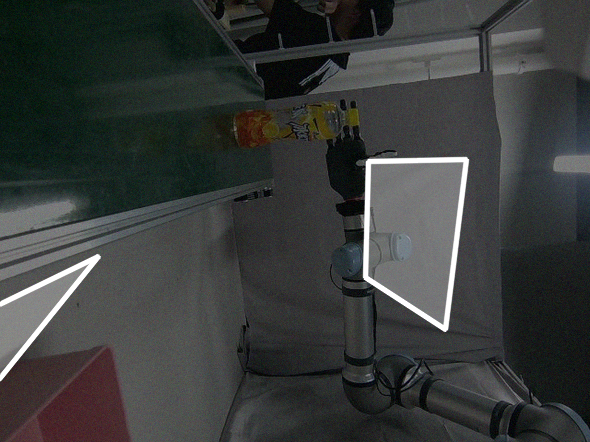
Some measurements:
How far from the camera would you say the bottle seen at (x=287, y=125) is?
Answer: about 78.3 centimeters
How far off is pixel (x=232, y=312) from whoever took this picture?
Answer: about 139.5 centimeters
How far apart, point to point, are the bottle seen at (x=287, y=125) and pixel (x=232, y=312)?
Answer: about 80.0 centimeters
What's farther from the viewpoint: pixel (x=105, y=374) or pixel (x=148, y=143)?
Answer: pixel (x=105, y=374)
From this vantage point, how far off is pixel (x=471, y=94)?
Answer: about 139.5 centimeters
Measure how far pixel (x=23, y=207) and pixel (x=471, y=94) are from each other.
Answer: about 144.3 centimeters
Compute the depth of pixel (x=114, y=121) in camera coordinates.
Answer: about 30.5 centimeters
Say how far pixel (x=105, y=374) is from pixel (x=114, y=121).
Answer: about 30.2 centimeters
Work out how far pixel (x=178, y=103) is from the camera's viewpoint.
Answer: about 45.1 centimeters
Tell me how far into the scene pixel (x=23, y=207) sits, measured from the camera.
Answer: about 20.6 centimeters
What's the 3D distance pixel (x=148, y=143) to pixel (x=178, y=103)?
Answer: about 10.6 centimeters
